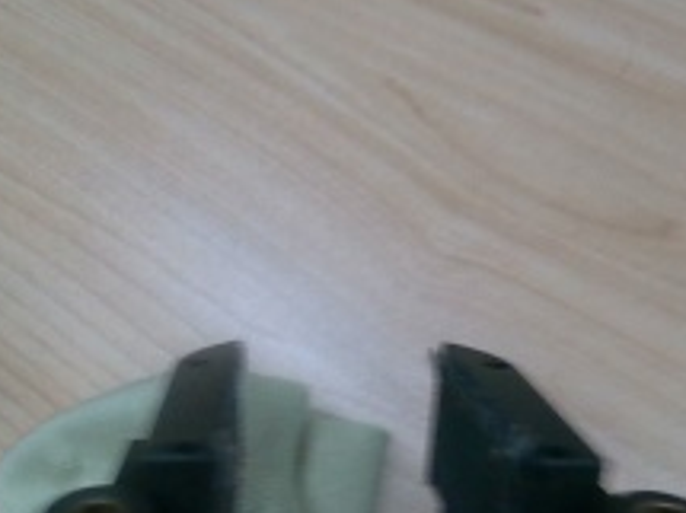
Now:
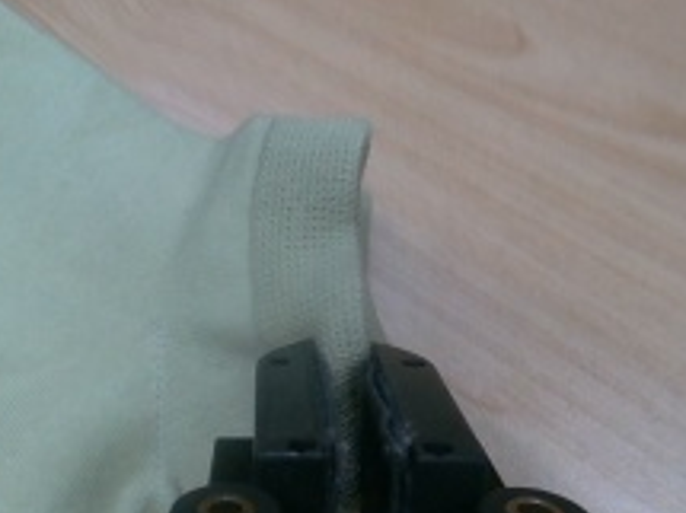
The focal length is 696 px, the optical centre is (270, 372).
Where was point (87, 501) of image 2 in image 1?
out of view
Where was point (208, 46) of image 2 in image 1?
[493, 310]
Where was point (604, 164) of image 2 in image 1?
out of view
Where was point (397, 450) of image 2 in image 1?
on the gripper
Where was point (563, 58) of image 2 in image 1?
out of view
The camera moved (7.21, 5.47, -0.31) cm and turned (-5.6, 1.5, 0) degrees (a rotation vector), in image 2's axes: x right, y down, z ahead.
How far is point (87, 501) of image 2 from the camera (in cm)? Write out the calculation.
Match in image 1: out of view, so can't triangulate
Depth ≈ 13.5 cm
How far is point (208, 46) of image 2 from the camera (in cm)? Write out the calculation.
Match in image 1: (493, 310)
Lens distortion: small
Without the rotation = (493, 310) rotated by (5.6, -1.5, 0) degrees = (476, 241)
Disparity in x = 476 − 208 = 268 px
Pixels from centre = 476 − 270 = 206 px
Depth = (focal length × move right − pixels from centre × move ahead) ÷ disparity = (696 × 7.21 − 206 × (-0.31)) ÷ 268 = (5018.16 − (-63.86)) ÷ 268 = 5082.02 ÷ 268 = 19.0 cm
